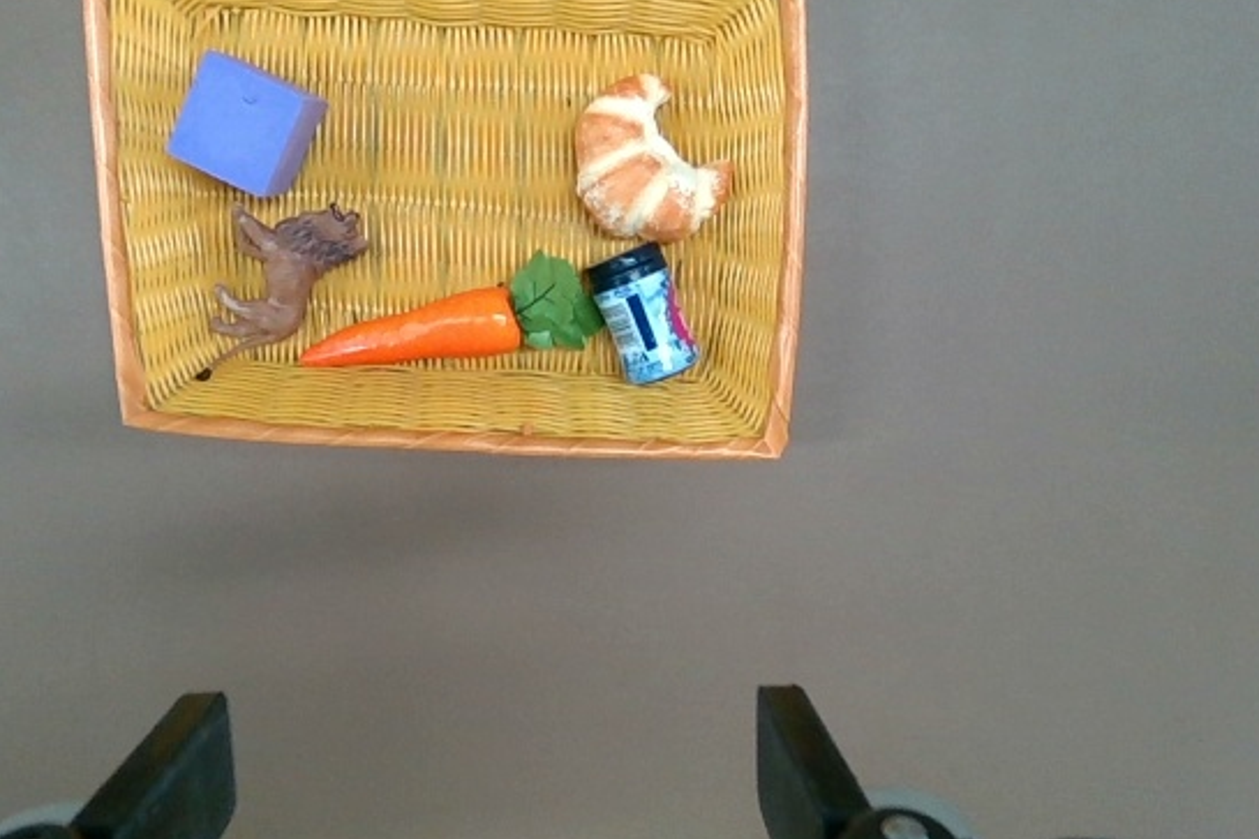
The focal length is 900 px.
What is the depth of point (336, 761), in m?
0.616
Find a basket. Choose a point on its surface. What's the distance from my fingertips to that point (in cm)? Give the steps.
Where the fingertips would meet: pixel (498, 701), depth: about 16.4 cm
Basket: pixel (456, 49), depth: about 54.1 cm
Forward = object depth - fingertip depth = 54.1 - 16.4 = 37.7 cm
Right of the fingertips: about -5.1 cm
Down from the fingertips: about -25.7 cm
Straight-line distance = sqrt(forward^2 + right^2 + down^2) = sqrt(37.7^2 + (-5.1)^2 + (-25.7)^2) = 45.9 cm
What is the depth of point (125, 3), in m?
0.486
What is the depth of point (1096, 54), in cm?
53.9
